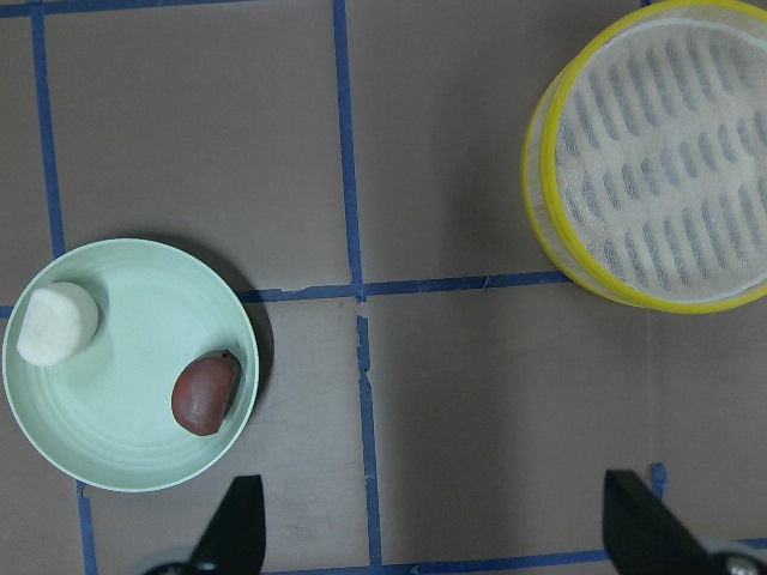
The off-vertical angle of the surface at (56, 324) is 76°.
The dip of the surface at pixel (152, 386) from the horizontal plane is 1°.
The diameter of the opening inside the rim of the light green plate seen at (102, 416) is 188 mm.
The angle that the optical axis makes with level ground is 87°.
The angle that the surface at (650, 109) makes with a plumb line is 90°.
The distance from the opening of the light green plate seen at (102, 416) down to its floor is 22 mm.
